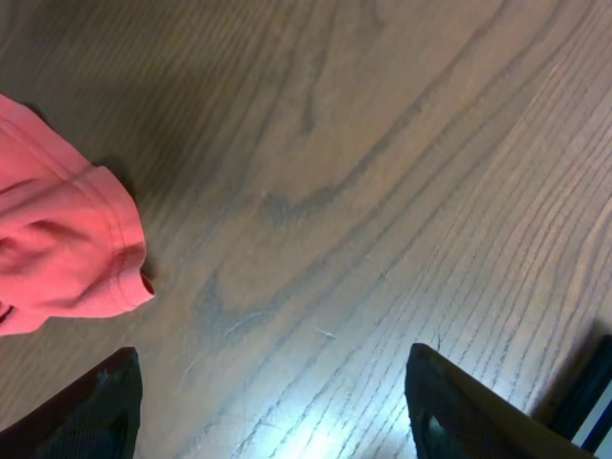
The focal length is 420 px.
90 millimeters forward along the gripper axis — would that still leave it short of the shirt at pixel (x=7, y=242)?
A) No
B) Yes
B
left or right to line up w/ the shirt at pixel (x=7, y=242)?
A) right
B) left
B
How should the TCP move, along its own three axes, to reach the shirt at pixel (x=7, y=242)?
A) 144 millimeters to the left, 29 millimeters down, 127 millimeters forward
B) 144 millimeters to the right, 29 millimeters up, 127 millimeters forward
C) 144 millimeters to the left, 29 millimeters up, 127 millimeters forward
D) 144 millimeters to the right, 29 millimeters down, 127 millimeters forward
A
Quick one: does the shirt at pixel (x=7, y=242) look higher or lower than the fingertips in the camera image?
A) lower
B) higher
B
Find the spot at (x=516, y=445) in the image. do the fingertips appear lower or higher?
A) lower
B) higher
B
